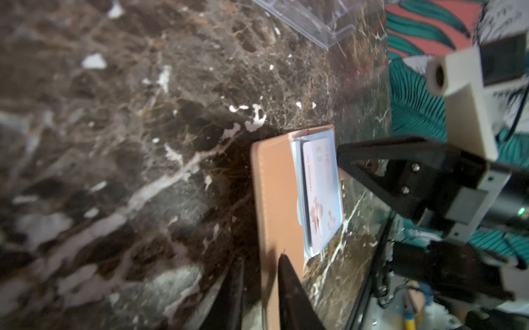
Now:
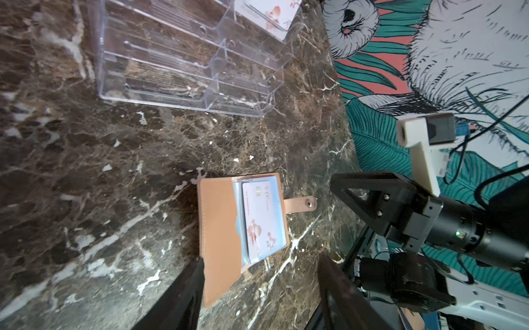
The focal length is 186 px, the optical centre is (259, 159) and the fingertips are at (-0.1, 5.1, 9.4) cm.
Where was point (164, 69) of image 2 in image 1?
out of view
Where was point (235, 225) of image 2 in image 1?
[297, 211]
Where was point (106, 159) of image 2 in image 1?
[91, 39]
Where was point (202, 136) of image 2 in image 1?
[260, 51]
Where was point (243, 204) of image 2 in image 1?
[304, 178]
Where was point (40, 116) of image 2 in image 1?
out of view
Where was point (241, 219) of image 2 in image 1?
[302, 201]
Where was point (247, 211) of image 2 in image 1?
[309, 186]
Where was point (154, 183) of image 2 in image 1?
[190, 118]
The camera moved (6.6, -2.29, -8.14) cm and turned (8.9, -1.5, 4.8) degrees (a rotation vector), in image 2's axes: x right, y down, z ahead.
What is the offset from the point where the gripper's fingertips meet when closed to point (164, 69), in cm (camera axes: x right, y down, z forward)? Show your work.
In image 1: out of view, so can't triangulate
Depth ≈ 19.8 cm
Right of the camera ≈ -10.0 cm
Down from the camera ≈ -8.9 cm
Offset = (right, down, depth) − fingertips = (-10.0, -8.9, 19.8) − (-0.1, 5.1, 9.4) = (-9.9, -14.0, 10.4) cm
Between the fingers? no
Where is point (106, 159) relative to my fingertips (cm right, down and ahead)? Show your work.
In image 1: (91, 39)
Lens distortion: small
Corrected for the turn = (91, 39) rotated by (-8.9, 1.5, -4.8) degrees = (104, 91)
Parallax in y = 91 − 159 = -68 px
Pixels from centre = 91 − 159 = -68 px
Depth = (focal length × move down − pixels from centre × move ahead) ÷ parallax = (186 × (-2.29) − (-68) × (-8.14)) ÷ (-68) = (-425.94 − 553.52) ÷ (-68) = -979.46 ÷ (-68) = 14.4 cm
Right of the camera = (x − centre x) × depth ÷ focal length = (106 − 259) × 14.4 ÷ 186 = -11.8 cm
Down from the camera = (y − centre y) × depth ÷ focal length = (159 − 159) × 14.4 ÷ 186 = 0.0 cm
Offset = (right, down, depth) − fingertips = (-11.8, 0.0, 14.4) − (-0.1, 5.1, 9.4) = (-11.7, -5.1, 5.0) cm
Between the fingers? no
